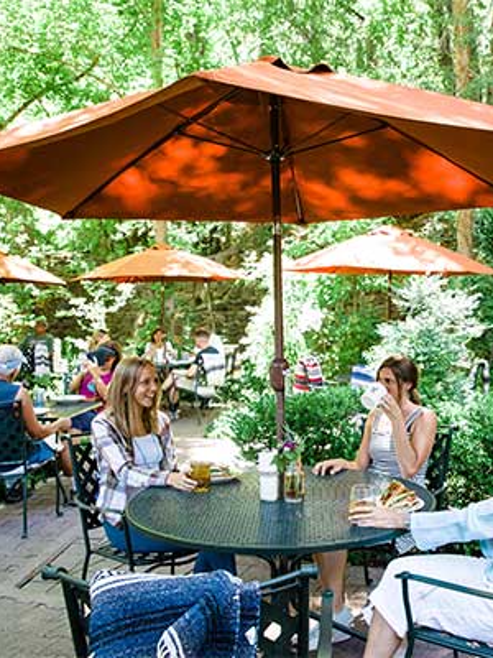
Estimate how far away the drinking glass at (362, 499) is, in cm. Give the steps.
Edge pixels: (362, 483), (362, 513)
True size ≈ 11.8 cm
Size in pixels = 513 − 483 = 30 px
Focal length ≈ 730 px
Depth = focal length × true size ÷ size in pixels = 730 × 11.8 ÷ 30 = 287.1 cm
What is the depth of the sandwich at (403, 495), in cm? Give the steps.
Edge pixels: (388, 483), (421, 507)
True size ≈ 16.3 cm
Size in pixels = √((421 − 388)² + (507 − 483)²) = 41 px
Depth = focal length × true size ÷ size in pixels = 730 × 16.3 ÷ 41 = 290.2 cm
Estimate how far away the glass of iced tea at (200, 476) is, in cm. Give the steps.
Edge pixels: (199, 461), (199, 490)
True size ≈ 13.2 cm
Size in pixels = 490 − 461 = 29 px
Depth = focal length × true size ÷ size in pixels = 730 × 13.2 ÷ 29 = 332.3 cm
